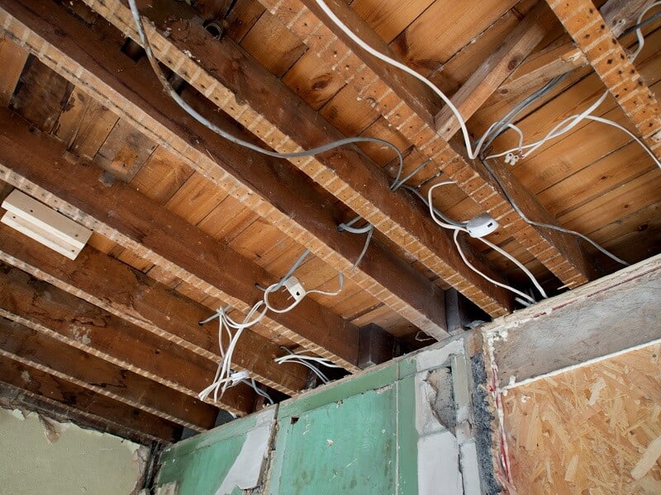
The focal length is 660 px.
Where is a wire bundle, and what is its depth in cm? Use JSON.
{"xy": [307, 362], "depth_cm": 304.1}
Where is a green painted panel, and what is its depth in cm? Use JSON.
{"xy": [340, 390], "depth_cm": 279.7}
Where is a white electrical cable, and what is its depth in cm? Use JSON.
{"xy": [487, 243], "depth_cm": 231.8}
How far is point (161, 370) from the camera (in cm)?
298.6
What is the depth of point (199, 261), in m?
2.406
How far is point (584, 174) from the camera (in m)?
2.140
